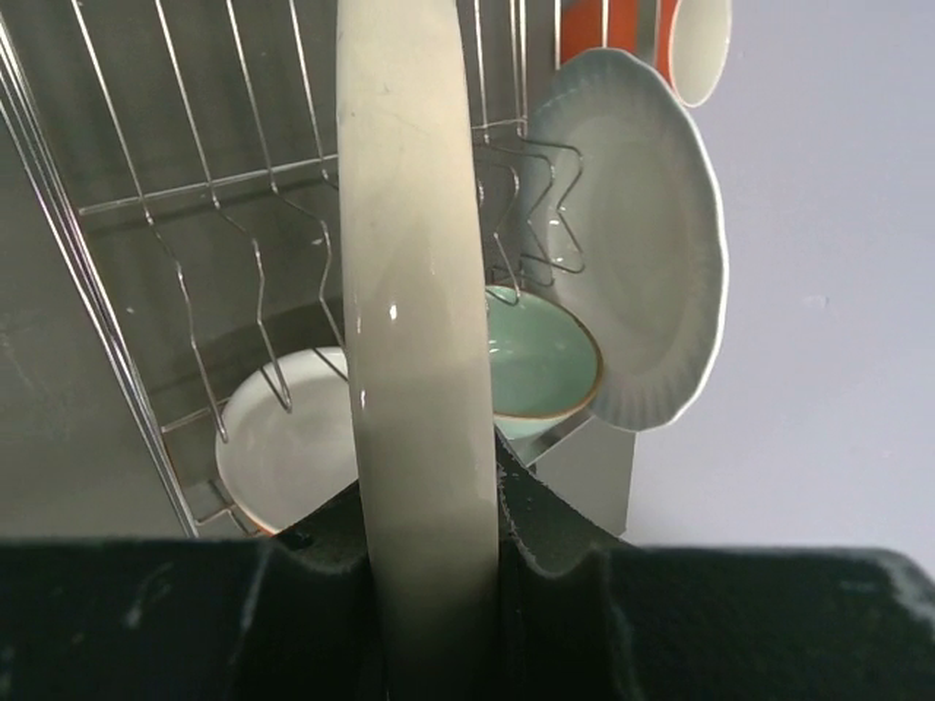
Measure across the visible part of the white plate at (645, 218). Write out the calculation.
Actual span: about 19.6 cm
Edge pixels: (625, 53), (625, 428)
Span in pixels = 428 - 53 = 375 px
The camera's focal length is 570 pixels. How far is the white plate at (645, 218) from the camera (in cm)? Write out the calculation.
Depth = focal length * actual span / span in pixels = 570 * 19.6 / 375 = 29.8 cm
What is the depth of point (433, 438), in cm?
6.5
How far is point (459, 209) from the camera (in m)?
0.070
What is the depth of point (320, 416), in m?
0.319
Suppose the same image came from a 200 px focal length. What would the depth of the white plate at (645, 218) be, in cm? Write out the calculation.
Depth = focal length * actual span / span in pixels = 200 * 19.6 / 375 = 10.5 cm
